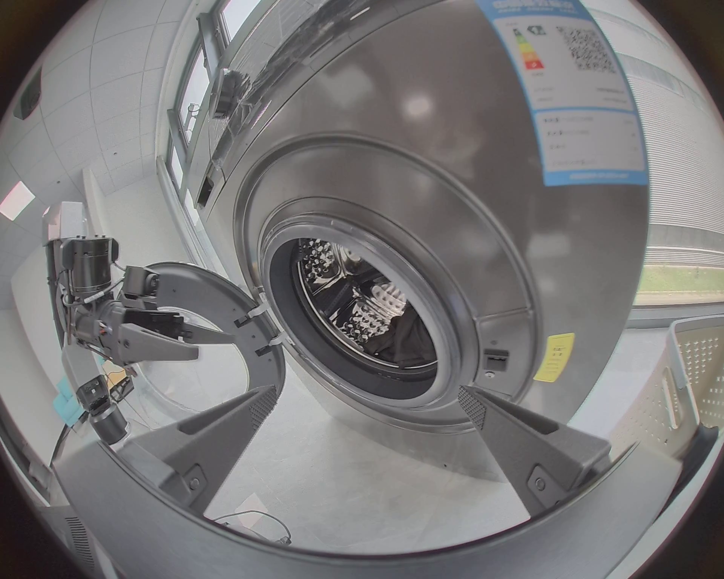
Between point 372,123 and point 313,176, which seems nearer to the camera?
point 372,123

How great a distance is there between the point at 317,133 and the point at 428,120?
3.21 inches

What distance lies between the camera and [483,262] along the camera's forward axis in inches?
4.43

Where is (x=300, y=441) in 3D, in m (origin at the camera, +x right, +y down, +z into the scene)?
(-0.218, 0.537, 0.565)

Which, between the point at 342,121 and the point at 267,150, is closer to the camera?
the point at 342,121

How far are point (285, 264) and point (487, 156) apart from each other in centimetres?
30.1

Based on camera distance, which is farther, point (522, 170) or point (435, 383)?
point (435, 383)

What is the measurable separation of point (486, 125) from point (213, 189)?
354 millimetres

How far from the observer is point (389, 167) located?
11.1cm

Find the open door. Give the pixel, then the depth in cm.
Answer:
[204,301], 30.8 cm

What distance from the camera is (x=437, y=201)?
10.8 centimetres

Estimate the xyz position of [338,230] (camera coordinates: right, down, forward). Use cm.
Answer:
(-2.1, -5.1, 16.4)

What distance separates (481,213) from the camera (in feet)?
0.31

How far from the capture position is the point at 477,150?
0.08 metres

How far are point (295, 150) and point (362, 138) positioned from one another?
69mm

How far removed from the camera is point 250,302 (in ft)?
1.16

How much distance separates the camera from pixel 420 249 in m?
0.14

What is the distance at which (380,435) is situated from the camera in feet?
1.43
